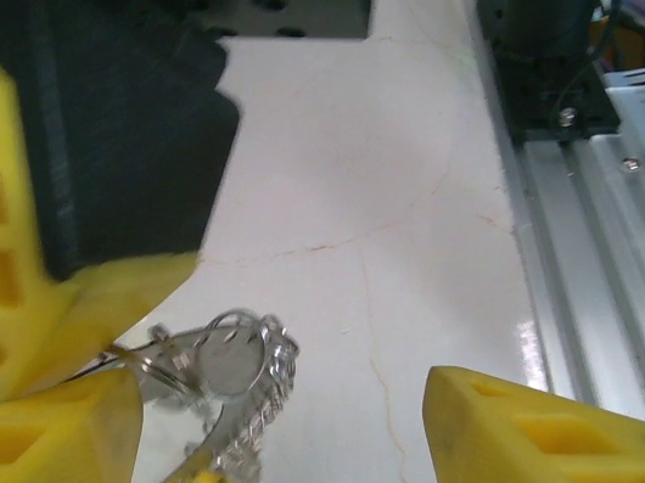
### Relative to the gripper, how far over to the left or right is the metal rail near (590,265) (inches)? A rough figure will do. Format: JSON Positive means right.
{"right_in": 7}

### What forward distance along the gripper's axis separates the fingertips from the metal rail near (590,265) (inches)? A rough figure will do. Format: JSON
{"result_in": 6}

